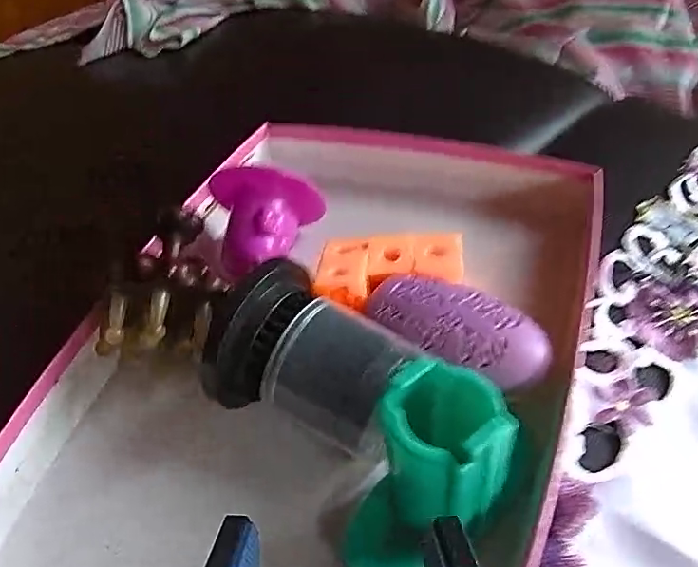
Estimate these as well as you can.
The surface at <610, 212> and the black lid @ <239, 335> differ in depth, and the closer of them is the black lid @ <239, 335>.
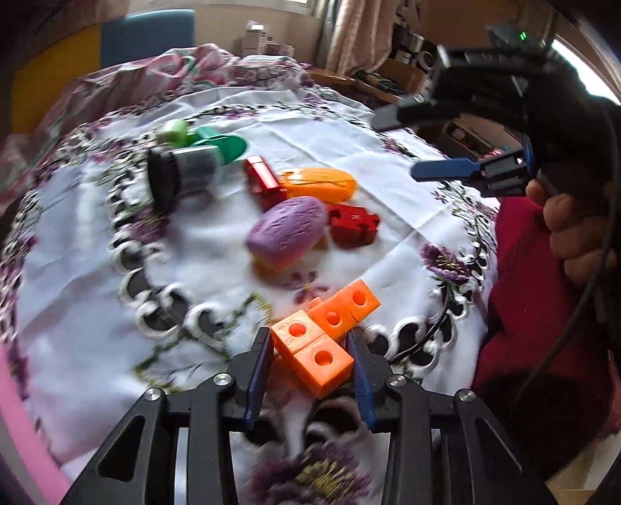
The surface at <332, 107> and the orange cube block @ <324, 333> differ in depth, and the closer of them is the orange cube block @ <324, 333>.
